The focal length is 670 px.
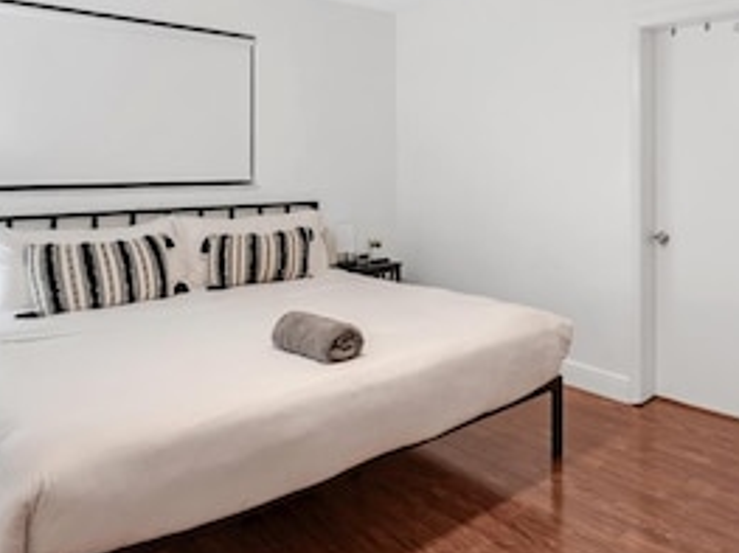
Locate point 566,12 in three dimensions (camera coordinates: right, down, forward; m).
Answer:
(1.23, -1.64, 3.81)

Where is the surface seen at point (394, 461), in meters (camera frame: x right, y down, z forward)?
(0.16, 0.83, 3.32)

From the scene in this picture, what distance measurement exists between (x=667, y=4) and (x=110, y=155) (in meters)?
3.25

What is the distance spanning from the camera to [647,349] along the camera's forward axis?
12.5 feet

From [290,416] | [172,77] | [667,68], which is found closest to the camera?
[290,416]

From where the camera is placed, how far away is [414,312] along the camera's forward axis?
3147 millimetres

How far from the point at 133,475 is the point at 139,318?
1410 mm

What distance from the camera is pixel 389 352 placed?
2.60 metres

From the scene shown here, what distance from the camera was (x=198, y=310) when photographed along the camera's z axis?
3375 millimetres

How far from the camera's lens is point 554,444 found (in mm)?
3142

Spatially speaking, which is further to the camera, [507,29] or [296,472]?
[507,29]

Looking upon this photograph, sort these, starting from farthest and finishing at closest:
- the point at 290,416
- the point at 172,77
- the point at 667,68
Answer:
the point at 172,77, the point at 667,68, the point at 290,416

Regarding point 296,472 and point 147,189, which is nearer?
point 296,472

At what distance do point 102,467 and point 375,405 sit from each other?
0.86 meters

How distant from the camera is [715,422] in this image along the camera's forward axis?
3519mm

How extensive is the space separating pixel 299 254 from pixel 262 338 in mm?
1357

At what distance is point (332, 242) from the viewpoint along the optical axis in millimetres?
4590

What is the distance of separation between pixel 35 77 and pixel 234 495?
2690mm

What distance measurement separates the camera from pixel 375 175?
203 inches

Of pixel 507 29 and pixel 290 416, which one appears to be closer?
pixel 290 416

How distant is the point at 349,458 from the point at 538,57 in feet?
9.21

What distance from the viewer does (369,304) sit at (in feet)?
11.1

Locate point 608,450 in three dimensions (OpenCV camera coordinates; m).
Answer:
(1.18, 0.81, 3.26)
